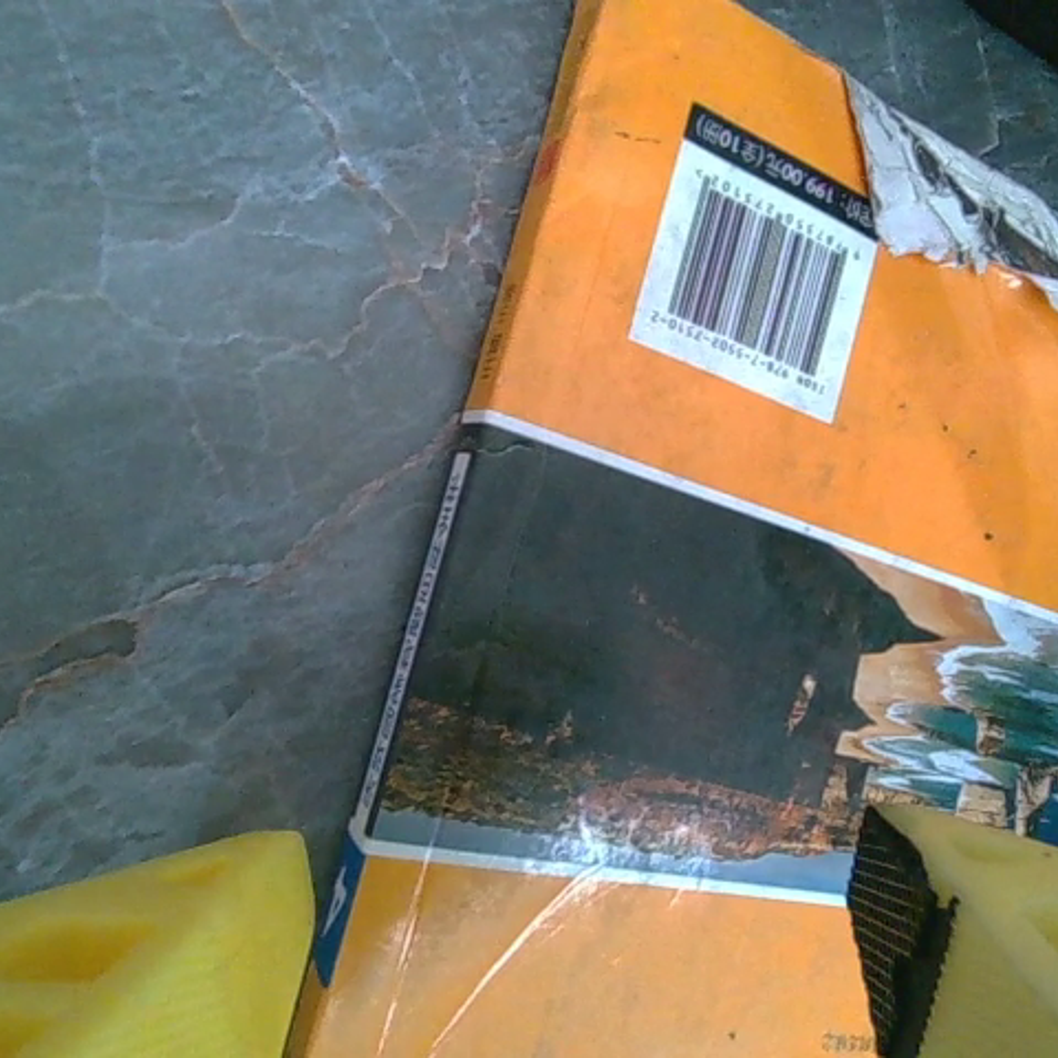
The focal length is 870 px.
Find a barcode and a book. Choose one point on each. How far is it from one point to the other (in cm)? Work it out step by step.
Barcode: pixel (761, 285), depth ≈ 12.0 cm
Book: pixel (854, 501), depth ≈ 12.8 cm
Offset across the image ≈ 3.3 cm
Depth offset = 12.8 - 12.0 = 0.8 cm
Total distance = √(offset across the image² + depth offset²) = √(3.3² + 0.8²) = 3.4 cm
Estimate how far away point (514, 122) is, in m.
0.113
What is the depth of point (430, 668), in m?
0.105
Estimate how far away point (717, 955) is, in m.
0.125
